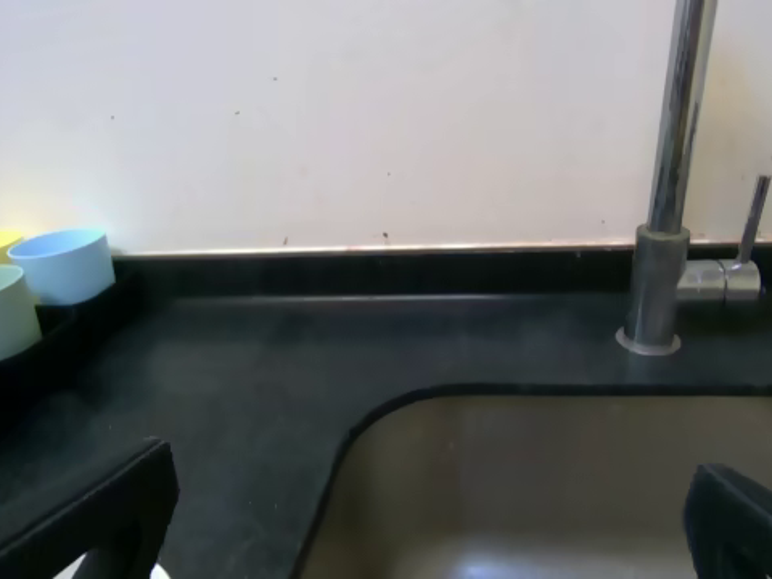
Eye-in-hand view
side-to-side offset of the tap from fingertips
(in cm) Format: JSON Use signs: + is right.
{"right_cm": 16.9}

Forward gap along the gripper's axis between gripper tips and the tap (cm)? Format: JSON
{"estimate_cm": 30.2}

